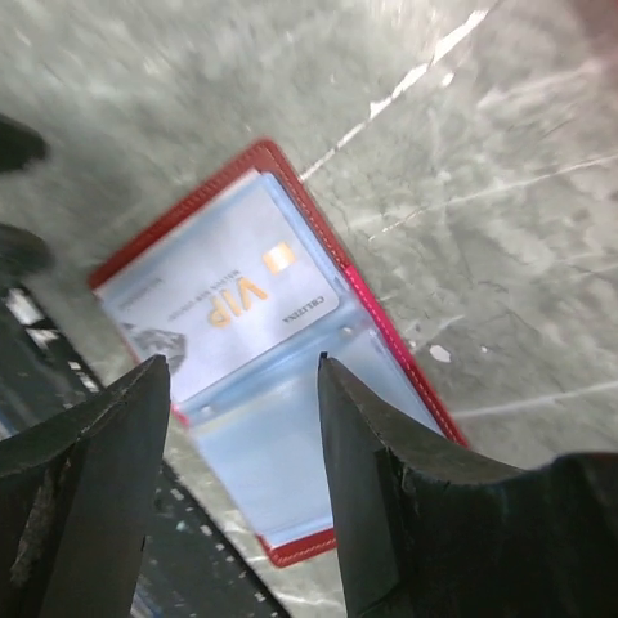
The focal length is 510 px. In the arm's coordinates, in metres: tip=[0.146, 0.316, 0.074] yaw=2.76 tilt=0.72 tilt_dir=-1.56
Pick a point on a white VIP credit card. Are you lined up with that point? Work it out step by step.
White VIP credit card: at (229, 286)
Spot straight below the gripper: (291, 326)
Gap right in the picture ≈ -0.025 m
Gap up in the picture ≈ 0.015 m
Picture right, in the arm's axes = (cos(yaw), sin(yaw)) = (cos(2.76), sin(2.76)) = (-0.928, 0.372)
Picture up, in the arm's axes = (-sin(yaw), cos(yaw)) = (-0.372, -0.928)
Move = gap right × picture right + gap up × picture up = -0.025 × (-0.928, 0.372) + 0.015 × (-0.372, -0.928) = (0.018, -0.023) m
New position = tip + move = (0.146, 0.316) + (0.018, -0.023) = (0.164, 0.293) m
Distance to move = √(0.018² + (-0.023)²) = 0.029 m
Lined up (within 0.02 m)? 0.029 ≥ 0.02, so no
